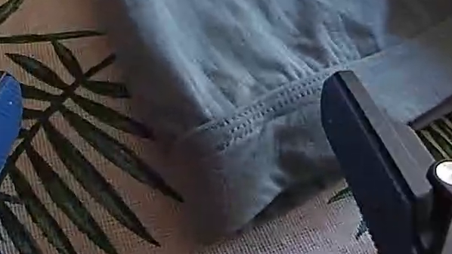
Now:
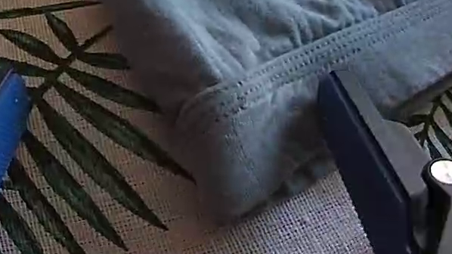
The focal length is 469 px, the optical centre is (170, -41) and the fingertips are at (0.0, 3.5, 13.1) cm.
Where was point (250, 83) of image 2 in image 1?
[239, 120]
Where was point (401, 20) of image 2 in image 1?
[382, 62]
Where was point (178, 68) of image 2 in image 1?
[174, 101]
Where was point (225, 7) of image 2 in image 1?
[221, 45]
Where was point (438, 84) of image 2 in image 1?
[413, 122]
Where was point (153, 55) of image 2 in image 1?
[151, 87]
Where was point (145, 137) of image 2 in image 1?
[141, 161]
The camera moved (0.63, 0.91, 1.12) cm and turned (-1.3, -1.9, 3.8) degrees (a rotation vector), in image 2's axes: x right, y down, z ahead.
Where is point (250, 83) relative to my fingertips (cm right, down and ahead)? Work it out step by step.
Match in image 1: (239, 120)
Lens distortion: too large to triangulate
Depth ≈ 11.2 cm
Right of the camera ≈ 2.0 cm
Down from the camera ≈ 3.1 cm
Offset = (right, down, depth) - fingertips = (2.0, 3.1, 11.2) - (0.0, 3.5, 13.1) = (2.0, -0.4, -1.9) cm
If I closed now, would that point be between the fingertips? yes
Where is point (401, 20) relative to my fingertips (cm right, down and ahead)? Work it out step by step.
Match in image 1: (382, 62)
Lens distortion: too large to triangulate
Depth ≈ 13.5 cm
Right of the camera ≈ 7.4 cm
Down from the camera ≈ 1.9 cm
Offset = (right, down, depth) - fingertips = (7.4, 1.9, 13.5) - (0.0, 3.5, 13.1) = (7.4, -1.6, 0.4) cm
If I closed now, would that point be between the fingertips? no
